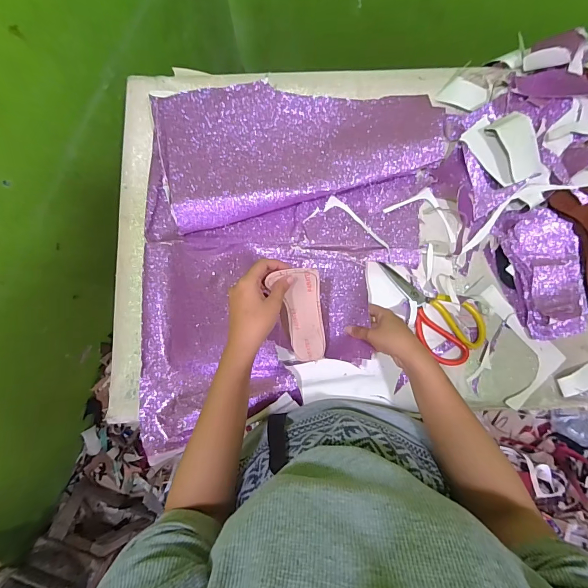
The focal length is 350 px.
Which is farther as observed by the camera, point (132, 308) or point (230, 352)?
point (132, 308)

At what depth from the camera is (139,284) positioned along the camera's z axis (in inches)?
22.85

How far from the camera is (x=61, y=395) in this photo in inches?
42.78

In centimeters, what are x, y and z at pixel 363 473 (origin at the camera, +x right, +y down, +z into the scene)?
(6.5, 16.7, 31.5)

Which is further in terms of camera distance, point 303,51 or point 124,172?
point 303,51

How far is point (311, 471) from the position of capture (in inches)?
13.49

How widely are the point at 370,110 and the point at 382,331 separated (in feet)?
1.267

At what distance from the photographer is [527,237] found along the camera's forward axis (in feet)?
1.846

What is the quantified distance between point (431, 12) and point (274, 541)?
1317mm

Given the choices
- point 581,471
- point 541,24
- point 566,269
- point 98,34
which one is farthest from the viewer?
point 581,471

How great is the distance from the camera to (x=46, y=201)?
77.1 cm

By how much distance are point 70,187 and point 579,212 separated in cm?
101.6

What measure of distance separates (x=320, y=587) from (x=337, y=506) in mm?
60

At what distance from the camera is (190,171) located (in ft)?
1.826

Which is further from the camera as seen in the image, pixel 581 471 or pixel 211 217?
pixel 581 471

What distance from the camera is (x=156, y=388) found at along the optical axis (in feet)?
1.811

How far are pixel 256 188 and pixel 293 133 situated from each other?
11.5cm

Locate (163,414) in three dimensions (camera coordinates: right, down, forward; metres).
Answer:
(-0.205, 0.191, 0.542)

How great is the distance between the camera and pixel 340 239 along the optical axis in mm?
585

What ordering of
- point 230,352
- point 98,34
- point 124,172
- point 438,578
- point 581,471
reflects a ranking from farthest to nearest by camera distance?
point 581,471
point 98,34
point 124,172
point 230,352
point 438,578

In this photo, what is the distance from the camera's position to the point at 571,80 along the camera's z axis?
593 millimetres

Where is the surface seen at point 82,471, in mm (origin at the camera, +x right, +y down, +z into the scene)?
(-764, 644, 1239)

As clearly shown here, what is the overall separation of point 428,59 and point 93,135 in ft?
3.272
